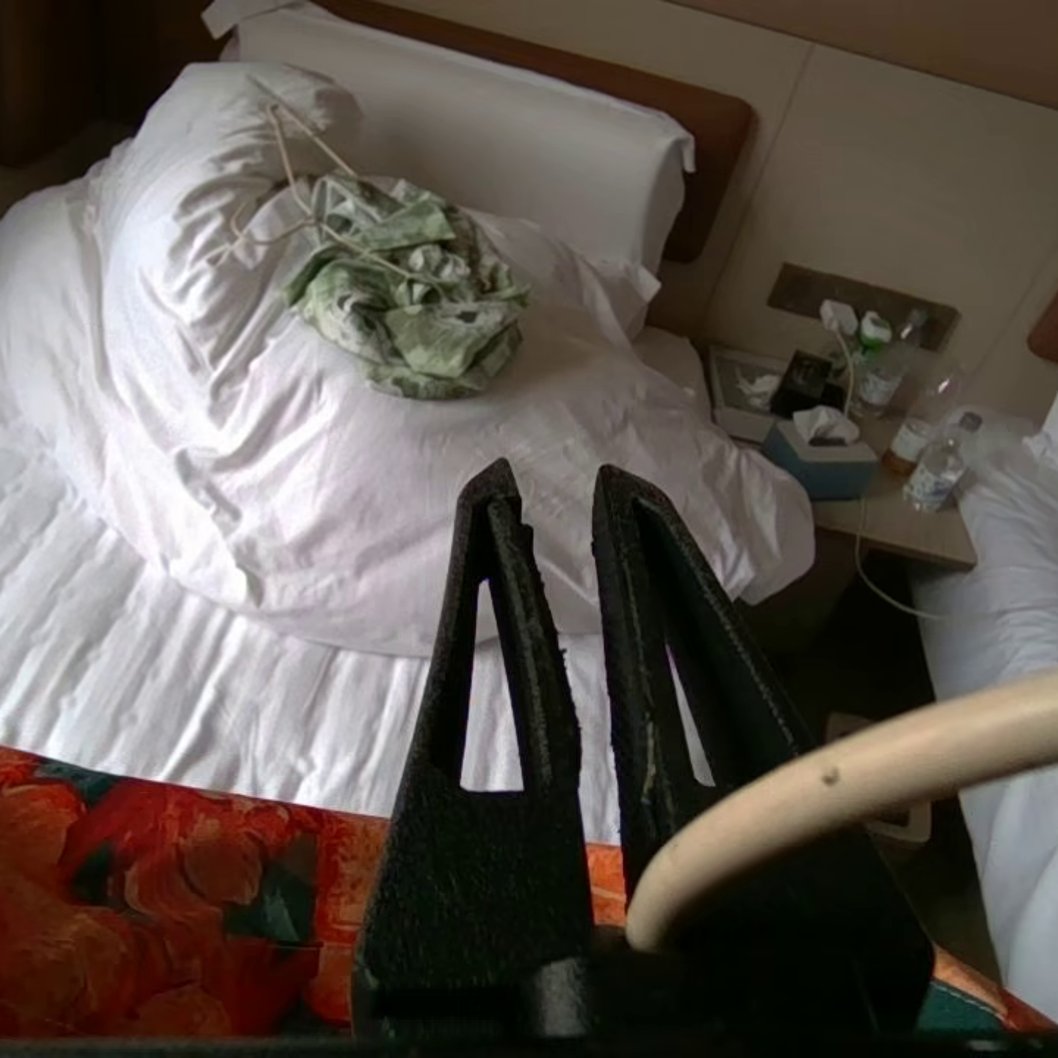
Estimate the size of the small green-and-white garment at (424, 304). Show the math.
Actual size ≈ 29.4 cm
Opposite edges: (309, 194), (495, 372)
Apparent size = √((495 − 309)² + (372 − 194)²) = 257 px
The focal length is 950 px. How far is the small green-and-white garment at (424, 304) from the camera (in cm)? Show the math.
Depth = focal length × actual size ÷ apparent size = 950 × 29.4 ÷ 257 = 108.7 cm
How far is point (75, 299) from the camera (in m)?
1.18
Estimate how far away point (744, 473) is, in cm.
122.3
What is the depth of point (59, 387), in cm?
116.1
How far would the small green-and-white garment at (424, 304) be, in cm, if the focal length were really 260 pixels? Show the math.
Depth = focal length × actual size ÷ apparent size = 260 × 29.4 ÷ 257 = 29.7 cm
